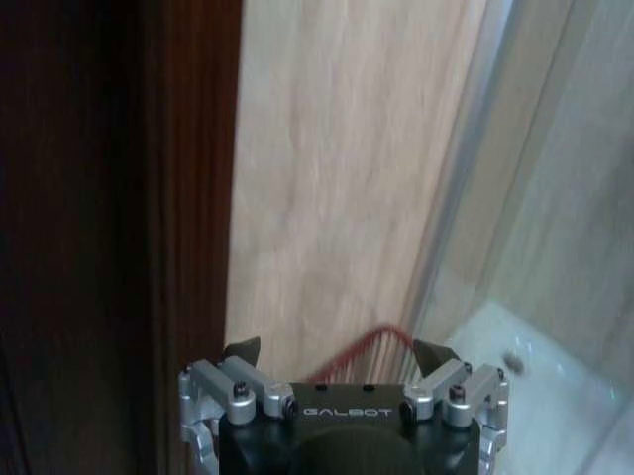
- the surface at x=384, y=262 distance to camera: 66.0 centimetres.
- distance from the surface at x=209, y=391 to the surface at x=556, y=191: 148.8 centimetres.
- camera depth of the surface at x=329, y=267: 53.6 centimetres.
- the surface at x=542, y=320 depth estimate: 134.7 centimetres.
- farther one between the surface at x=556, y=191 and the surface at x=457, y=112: The surface at x=556, y=191.
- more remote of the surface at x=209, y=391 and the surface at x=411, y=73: The surface at x=411, y=73.
